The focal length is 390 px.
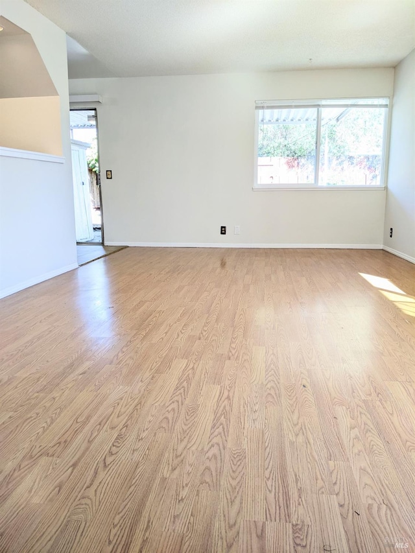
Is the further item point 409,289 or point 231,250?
point 231,250

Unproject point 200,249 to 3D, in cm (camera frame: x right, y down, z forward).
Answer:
(-10, -39, 570)

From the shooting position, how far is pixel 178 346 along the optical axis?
2086 mm

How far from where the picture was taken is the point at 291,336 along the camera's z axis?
86.8 inches

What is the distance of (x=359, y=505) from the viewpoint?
3.24ft

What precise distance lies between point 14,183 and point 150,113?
9.83 feet

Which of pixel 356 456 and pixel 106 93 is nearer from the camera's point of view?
pixel 356 456

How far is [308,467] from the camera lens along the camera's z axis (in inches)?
44.6

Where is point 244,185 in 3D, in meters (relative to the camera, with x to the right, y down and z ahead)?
(0.53, -1.33, 5.71)

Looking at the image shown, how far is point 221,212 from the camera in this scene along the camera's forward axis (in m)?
5.82

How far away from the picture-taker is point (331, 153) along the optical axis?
5.55 metres

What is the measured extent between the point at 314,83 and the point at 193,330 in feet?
14.8

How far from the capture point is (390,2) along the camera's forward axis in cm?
342

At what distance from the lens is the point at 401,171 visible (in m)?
4.99

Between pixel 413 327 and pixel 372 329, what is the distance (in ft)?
0.84

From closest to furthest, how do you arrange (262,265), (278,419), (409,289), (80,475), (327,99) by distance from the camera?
(80,475)
(278,419)
(409,289)
(262,265)
(327,99)

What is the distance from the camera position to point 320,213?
567 cm

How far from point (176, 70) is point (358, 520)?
5.57m

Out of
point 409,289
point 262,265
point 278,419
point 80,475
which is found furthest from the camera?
point 262,265

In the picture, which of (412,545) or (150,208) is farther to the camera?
(150,208)

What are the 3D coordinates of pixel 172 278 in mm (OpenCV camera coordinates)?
(-332, 19, 3770)

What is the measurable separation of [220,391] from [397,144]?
4.79 metres

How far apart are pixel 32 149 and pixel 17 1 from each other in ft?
4.11
